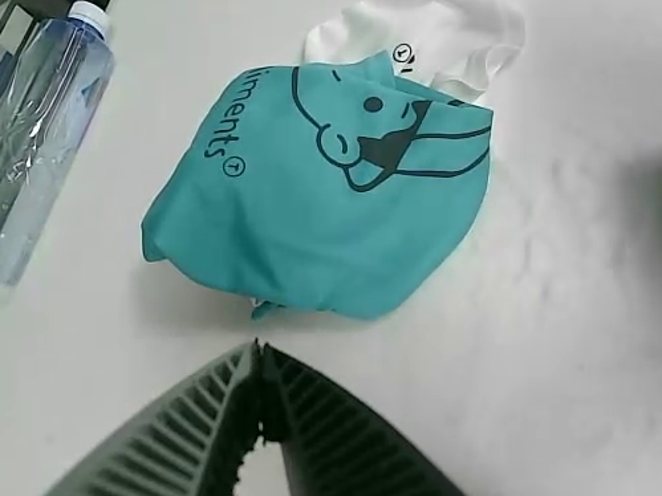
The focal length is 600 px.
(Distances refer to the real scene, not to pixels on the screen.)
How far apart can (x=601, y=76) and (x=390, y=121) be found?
0.111 metres

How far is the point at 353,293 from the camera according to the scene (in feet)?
1.021

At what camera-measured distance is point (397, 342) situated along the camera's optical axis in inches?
12.21

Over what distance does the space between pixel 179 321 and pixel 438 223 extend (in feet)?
0.567

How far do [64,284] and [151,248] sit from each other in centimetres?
15.2

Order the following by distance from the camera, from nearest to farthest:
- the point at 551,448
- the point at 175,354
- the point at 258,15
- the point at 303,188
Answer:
1. the point at 551,448
2. the point at 303,188
3. the point at 175,354
4. the point at 258,15

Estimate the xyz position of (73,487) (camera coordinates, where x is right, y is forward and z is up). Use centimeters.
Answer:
(-3.8, 8.7, -3.5)

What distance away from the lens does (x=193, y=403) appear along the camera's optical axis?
0.109 m

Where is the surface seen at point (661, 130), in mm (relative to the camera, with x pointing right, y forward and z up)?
(158, 298, 56)

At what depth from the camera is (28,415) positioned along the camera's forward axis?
394 mm

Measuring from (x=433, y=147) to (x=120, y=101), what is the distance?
291mm

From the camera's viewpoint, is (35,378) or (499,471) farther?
(35,378)

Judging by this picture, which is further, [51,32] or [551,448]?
[51,32]

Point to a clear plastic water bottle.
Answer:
[21, 149]

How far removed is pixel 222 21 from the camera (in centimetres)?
46.6

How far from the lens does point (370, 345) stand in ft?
1.036

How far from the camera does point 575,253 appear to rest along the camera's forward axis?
29.2 centimetres

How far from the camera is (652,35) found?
31.9cm
